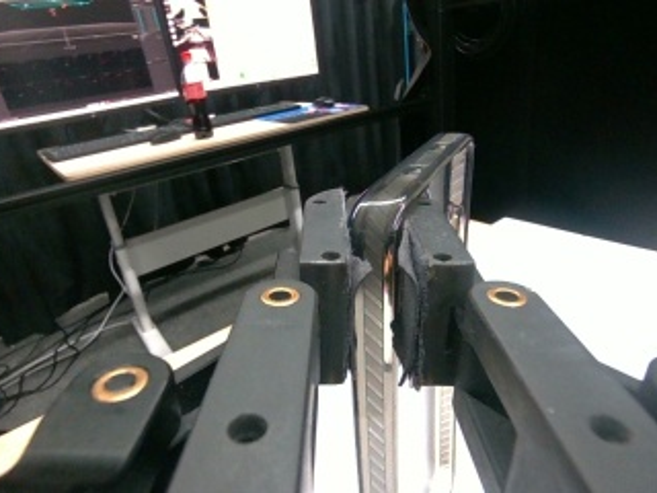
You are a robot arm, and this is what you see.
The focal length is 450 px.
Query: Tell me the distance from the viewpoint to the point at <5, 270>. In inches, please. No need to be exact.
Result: 69 in
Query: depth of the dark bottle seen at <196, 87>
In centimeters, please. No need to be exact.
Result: 130 cm
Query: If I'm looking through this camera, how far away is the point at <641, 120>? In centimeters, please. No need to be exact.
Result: 105 cm
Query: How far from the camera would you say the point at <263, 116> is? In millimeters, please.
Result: 1612 mm
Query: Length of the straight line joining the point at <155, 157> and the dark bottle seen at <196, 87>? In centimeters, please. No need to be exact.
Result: 29 cm
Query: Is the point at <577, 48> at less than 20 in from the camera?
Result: no
